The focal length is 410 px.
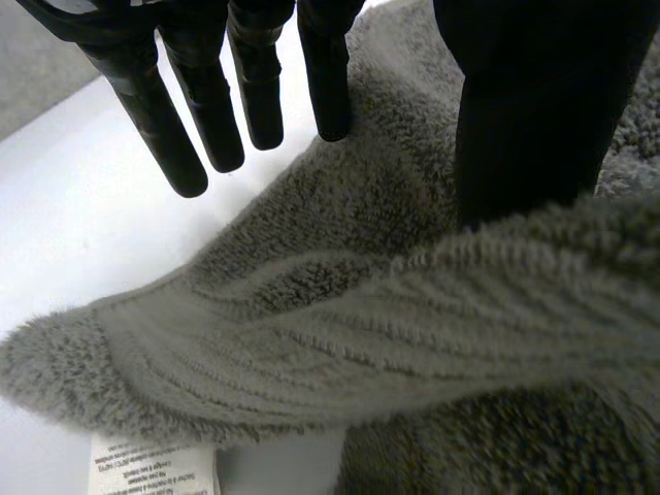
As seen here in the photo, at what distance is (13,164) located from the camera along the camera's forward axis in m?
0.416

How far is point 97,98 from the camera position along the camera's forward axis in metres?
0.458

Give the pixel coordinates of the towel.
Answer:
[392,330]

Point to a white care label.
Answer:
(156, 469)
